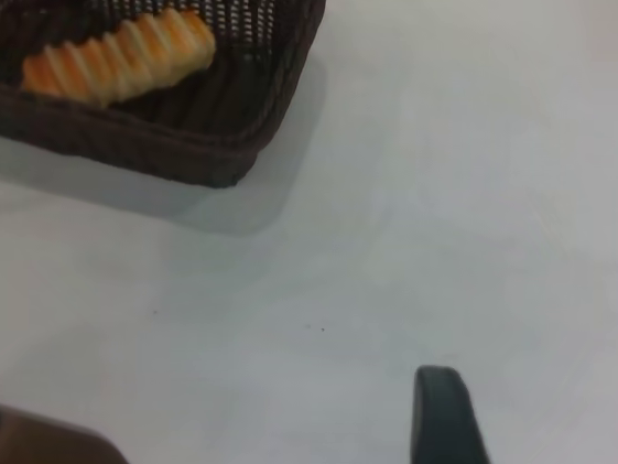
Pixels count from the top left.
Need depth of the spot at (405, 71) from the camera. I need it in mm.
583 millimeters
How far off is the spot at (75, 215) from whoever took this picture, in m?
0.492 meters
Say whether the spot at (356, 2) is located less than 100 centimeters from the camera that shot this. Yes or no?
Yes
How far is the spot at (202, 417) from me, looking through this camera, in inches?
16.6 inches
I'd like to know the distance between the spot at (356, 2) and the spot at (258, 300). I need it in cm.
31.3 centimeters
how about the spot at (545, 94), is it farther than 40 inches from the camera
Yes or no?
No
